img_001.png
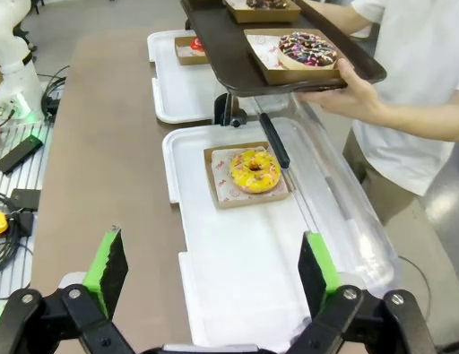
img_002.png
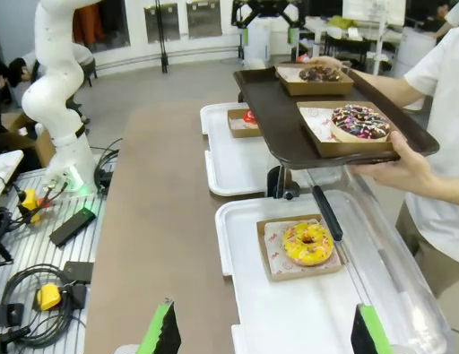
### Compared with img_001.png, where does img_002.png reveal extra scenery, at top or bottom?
top

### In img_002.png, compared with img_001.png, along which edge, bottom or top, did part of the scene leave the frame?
bottom

